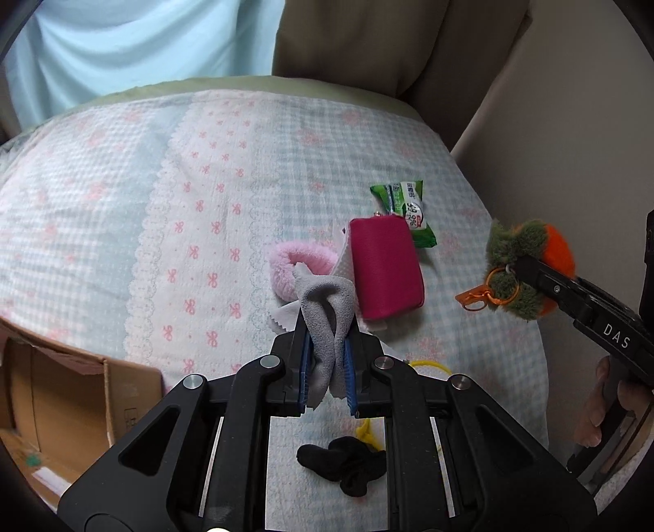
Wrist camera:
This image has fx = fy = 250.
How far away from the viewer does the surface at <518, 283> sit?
around 0.14 m

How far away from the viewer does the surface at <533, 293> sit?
around 0.13 m

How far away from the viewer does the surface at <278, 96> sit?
around 0.42 m

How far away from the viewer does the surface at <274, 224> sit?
around 0.29 m

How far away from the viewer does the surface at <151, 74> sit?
around 0.53 m

